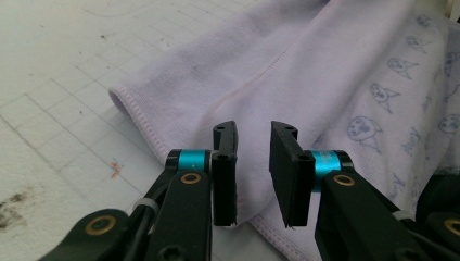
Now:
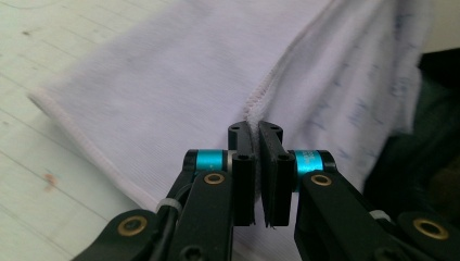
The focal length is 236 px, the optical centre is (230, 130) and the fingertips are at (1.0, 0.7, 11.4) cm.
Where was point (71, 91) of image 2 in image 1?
[147, 91]
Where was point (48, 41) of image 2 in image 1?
[120, 45]
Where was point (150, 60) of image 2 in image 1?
[212, 69]
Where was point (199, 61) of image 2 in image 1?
[255, 75]
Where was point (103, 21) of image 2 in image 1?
[169, 32]
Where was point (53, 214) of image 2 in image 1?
[116, 199]
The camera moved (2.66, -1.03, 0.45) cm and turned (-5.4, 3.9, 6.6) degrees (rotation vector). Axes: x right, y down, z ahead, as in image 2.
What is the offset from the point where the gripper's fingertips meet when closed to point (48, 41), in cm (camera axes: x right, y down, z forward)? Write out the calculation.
Match in image 1: (120, 45)
Lens distortion: small
With the camera's turn undone = (120, 45) rotated by (5.4, -3.9, -6.6) degrees = (84, 31)
Disparity in x = 84 − 48 = 36 px
Pixels from centre = 84 − 230 = -146 px
Depth = (focal length × move right − pixels from centre × move ahead) / disparity = (236 × 2.66 − (-146) × 0.45) / 36 = (627.76 − (-65.7)) / 36 = 693.46 / 36 = 19.3 cm
Right of the camera = (x − centre x) × depth / focal length = (48 − 230) × 19.3 / 236 = -14.9 cm
Down from the camera = (y − centre y) × depth / focal length = (41 − 130) × 19.3 / 236 = -7.3 cm
Offset = (right, down, depth) − fingertips = (-14.9, -7.3, 19.3) − (1.0, 0.7, 11.4) = (-15.9, -8.0, 7.9) cm
Is that point where the fingertips would close? no
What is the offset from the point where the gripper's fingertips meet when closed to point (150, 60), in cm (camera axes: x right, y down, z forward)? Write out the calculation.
Match in image 1: (212, 69)
Lens distortion: small
With the camera's turn undone = (212, 69) rotated by (5.4, -3.9, -6.6) degrees = (186, 48)
Disparity in x = 186 − 150 = 36 px
Pixels from centre = 186 − 230 = -44 px
Depth = (focal length × move right − pixels from centre × move ahead) / disparity = (236 × 2.66 − (-44) × 0.45) / 36 = (627.76 − (-19.8)) / 36 = 647.56 / 36 = 18.0 cm
Right of the camera = (x − centre x) × depth / focal length = (150 − 230) × 18.0 / 236 = -6.1 cm
Down from the camera = (y − centre y) × depth / focal length = (60 − 130) × 18.0 / 236 = -5.3 cm
Offset = (right, down, depth) − fingertips = (-6.1, -5.3, 18.0) − (1.0, 0.7, 11.4) = (-7.1, -6.0, 6.6) cm
Is that point where the fingertips would close? no
